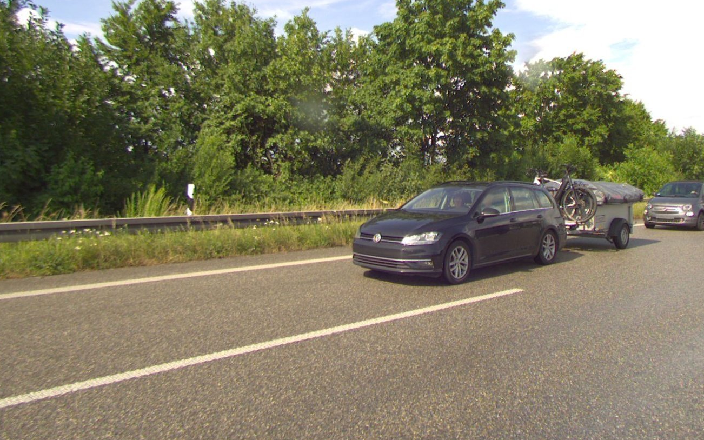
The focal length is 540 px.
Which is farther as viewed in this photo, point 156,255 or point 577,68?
point 577,68

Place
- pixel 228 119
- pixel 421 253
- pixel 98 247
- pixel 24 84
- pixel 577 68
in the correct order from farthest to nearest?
pixel 577 68 → pixel 228 119 → pixel 24 84 → pixel 98 247 → pixel 421 253

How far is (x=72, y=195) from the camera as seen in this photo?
11.3m

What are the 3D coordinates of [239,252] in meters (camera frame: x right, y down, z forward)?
(-2.16, 0.59, 10.51)

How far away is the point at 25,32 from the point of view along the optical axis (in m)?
12.5

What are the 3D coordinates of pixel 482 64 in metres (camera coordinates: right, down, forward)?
(4.60, -5.31, 18.49)

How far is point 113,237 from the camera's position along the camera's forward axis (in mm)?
9332

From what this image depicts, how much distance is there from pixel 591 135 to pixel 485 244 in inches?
1114

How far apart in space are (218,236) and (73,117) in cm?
456

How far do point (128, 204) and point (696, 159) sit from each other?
35.5m

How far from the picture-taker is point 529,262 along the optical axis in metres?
9.42

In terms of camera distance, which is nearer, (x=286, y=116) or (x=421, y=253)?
(x=421, y=253)

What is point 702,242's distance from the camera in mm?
12120

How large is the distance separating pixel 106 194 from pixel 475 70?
12492mm

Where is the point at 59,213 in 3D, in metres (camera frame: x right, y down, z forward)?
(-5.91, -0.14, 11.10)

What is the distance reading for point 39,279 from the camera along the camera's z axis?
8039 mm

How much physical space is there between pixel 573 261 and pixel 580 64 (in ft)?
93.5

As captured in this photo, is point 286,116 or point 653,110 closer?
point 286,116

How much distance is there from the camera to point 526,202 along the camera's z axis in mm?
9499

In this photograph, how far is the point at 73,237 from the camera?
893cm

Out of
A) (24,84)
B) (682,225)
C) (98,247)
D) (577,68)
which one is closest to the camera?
(98,247)

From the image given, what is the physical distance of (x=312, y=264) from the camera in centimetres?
926

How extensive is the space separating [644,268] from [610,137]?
29.9 metres
